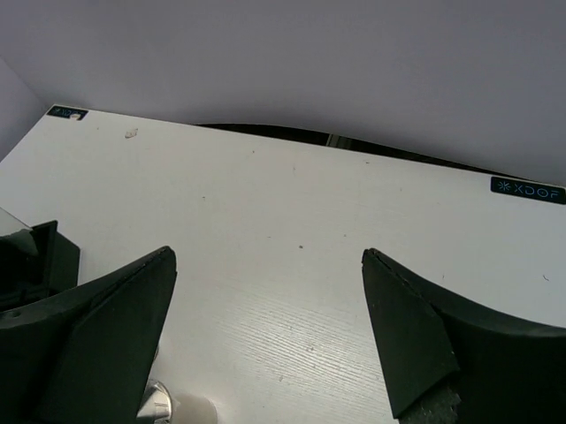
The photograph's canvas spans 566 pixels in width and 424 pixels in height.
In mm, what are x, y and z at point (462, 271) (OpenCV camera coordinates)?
(262, 80, 504)

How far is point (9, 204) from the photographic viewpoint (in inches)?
27.09

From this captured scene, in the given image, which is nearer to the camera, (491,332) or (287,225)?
(491,332)

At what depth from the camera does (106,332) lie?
0.301ft

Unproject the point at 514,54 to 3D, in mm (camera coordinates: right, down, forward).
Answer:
(297, -209, 439)

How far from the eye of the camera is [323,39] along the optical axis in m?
0.519

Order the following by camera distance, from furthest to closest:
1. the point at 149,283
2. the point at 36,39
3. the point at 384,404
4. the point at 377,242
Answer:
the point at 36,39
the point at 377,242
the point at 384,404
the point at 149,283

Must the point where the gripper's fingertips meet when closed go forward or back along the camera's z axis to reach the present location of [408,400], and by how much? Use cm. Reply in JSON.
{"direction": "back", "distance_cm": 5.4}

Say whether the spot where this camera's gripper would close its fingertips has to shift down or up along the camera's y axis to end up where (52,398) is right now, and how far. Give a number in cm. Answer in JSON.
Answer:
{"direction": "down", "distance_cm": 2.1}

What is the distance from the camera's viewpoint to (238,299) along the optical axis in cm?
52.3

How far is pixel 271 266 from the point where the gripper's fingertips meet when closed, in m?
0.402

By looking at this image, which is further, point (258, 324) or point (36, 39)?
point (36, 39)

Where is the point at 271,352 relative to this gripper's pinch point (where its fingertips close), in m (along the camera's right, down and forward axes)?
(-0.011, 0.171, 0.327)

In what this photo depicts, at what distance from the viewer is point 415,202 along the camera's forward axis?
575 mm

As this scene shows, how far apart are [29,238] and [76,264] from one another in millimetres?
85

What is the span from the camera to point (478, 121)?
53.6 centimetres

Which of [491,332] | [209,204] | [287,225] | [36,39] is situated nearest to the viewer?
[491,332]

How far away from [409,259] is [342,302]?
0.402ft

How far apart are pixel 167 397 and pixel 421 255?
394mm

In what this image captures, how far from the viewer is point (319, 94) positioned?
61.0 centimetres

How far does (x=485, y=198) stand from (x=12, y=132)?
101.2 cm

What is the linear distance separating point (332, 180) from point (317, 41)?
22.6 cm

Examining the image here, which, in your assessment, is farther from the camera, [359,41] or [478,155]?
[478,155]

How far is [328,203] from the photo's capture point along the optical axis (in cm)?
59.5

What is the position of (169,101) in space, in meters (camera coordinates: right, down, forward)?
(-0.245, -0.250, 0.741)

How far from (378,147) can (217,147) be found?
12.56 inches

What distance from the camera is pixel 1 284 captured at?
19.67 inches
